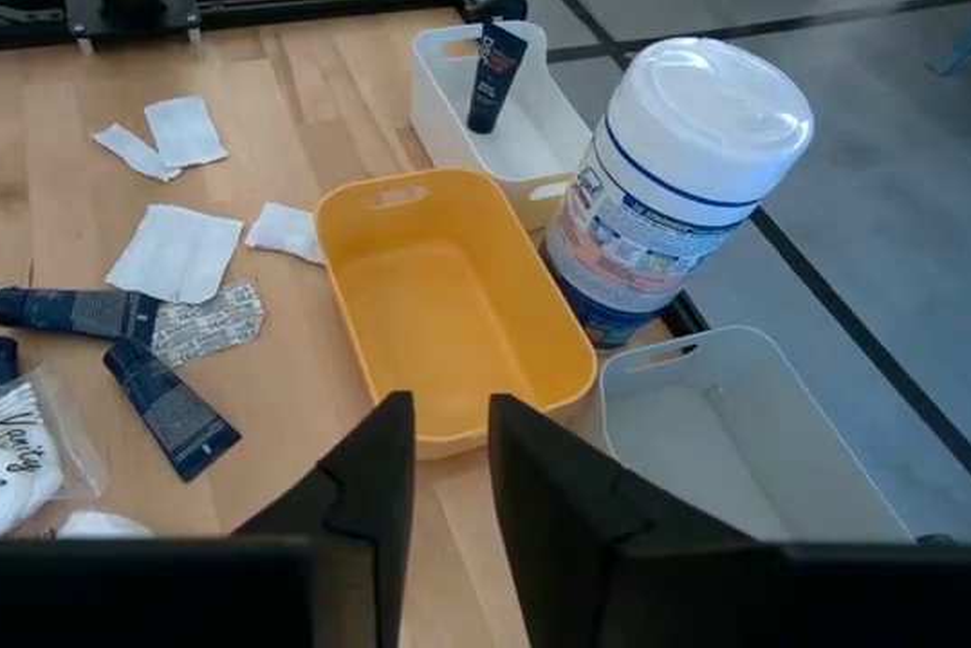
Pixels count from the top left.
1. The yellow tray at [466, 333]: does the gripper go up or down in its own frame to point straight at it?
down
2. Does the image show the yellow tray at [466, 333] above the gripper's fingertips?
yes
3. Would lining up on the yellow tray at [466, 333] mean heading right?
yes
